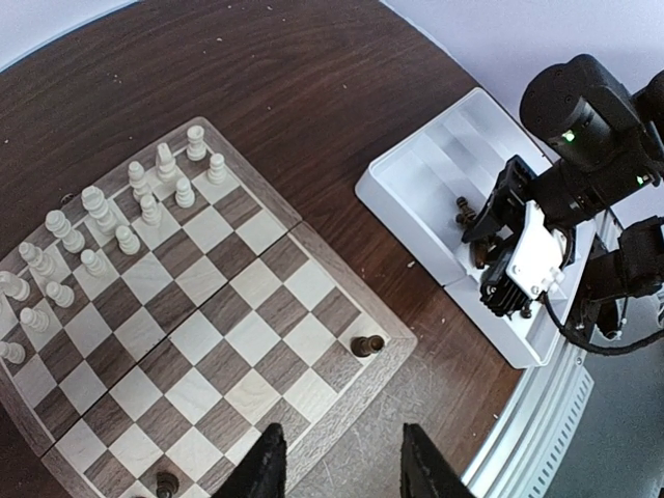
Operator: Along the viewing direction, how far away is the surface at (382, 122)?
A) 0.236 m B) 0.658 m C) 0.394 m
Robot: C
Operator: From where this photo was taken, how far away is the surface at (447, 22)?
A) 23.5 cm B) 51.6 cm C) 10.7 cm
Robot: B
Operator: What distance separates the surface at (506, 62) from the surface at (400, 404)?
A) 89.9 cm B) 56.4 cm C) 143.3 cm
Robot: B
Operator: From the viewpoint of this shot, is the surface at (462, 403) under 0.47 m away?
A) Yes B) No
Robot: A
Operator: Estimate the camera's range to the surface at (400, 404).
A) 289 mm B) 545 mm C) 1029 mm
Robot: A
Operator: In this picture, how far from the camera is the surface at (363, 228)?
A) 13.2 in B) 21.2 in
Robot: A
